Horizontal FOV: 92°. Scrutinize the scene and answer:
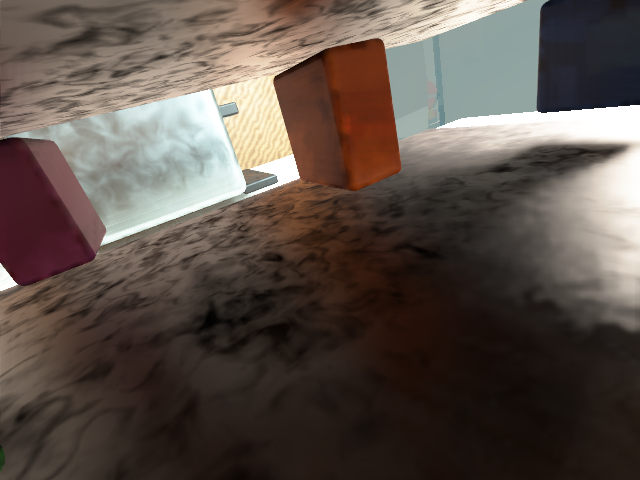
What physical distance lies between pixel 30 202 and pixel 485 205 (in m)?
0.430

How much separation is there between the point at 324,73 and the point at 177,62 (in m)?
0.126

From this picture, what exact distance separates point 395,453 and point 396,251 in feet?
0.537

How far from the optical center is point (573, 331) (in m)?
0.152

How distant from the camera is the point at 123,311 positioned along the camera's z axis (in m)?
0.290

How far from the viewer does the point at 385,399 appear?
0.472ft

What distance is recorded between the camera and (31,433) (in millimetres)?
180

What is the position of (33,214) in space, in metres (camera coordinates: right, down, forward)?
(-0.269, -0.024, 0.289)

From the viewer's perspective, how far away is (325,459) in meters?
0.127

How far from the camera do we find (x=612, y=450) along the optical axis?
0.106m

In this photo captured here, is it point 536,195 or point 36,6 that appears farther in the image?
point 536,195

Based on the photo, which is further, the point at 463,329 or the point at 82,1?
the point at 463,329

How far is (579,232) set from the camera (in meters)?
0.223

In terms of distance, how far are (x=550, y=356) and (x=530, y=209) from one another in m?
0.171

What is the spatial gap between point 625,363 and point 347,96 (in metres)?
0.257

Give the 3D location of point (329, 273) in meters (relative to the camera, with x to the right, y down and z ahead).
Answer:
(0.008, 0.028, 0.259)

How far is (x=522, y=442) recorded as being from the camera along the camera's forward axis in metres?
0.115

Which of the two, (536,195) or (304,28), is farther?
(536,195)

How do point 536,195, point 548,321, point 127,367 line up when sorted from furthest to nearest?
point 536,195 → point 127,367 → point 548,321

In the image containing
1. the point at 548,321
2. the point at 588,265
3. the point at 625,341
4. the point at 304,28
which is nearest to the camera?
the point at 625,341

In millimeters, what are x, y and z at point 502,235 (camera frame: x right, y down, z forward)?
(145, -4, 245)

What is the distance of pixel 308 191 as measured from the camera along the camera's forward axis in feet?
1.675

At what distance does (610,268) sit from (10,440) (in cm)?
36.7
